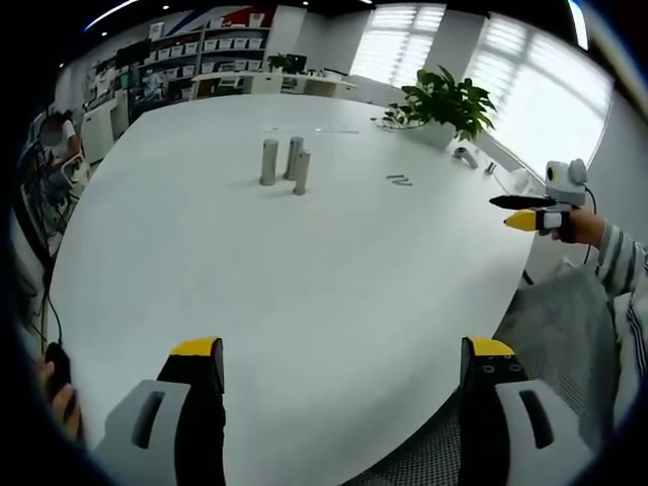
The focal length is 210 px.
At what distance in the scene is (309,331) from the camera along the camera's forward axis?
0.169 m

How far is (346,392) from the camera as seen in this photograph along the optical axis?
14.0 cm

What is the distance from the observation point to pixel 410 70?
224.1cm

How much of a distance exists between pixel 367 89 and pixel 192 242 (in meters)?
3.986

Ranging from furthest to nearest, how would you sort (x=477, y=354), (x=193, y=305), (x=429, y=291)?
(x=429, y=291), (x=193, y=305), (x=477, y=354)

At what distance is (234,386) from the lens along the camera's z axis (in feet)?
0.398

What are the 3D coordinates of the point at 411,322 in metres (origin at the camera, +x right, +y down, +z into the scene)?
(0.074, 0.076, 0.198)

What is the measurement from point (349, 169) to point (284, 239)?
22.2 centimetres

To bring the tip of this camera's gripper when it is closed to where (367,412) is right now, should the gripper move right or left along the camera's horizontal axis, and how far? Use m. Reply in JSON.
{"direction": "right", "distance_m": 0.019}

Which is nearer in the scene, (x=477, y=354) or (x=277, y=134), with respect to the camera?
(x=477, y=354)

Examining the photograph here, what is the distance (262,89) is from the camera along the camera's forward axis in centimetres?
214.4

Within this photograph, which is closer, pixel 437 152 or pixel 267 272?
pixel 267 272

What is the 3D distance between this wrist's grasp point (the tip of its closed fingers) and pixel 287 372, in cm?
6.2

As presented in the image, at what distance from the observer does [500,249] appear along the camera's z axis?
0.352 metres

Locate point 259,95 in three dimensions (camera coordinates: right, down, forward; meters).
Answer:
(-0.365, -0.709, 0.771)

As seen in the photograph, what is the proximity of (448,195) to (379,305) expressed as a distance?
36.0 centimetres

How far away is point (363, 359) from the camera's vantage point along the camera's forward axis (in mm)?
163

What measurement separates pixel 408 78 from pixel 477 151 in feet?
7.175

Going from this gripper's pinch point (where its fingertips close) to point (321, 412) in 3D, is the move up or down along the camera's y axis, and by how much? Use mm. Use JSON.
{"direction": "down", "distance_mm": 65}

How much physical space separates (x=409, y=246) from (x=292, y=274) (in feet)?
0.524

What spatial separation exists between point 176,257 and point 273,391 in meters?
0.161

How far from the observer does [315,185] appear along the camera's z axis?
317 mm

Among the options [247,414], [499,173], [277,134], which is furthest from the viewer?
[499,173]

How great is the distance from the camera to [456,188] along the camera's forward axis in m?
0.487

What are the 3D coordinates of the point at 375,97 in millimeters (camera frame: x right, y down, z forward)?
(627, -2511, 2932)

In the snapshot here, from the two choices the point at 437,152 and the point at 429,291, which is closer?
the point at 429,291

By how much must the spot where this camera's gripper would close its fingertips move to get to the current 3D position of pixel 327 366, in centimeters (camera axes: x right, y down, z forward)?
(-1.2, 3.6, 3.7)
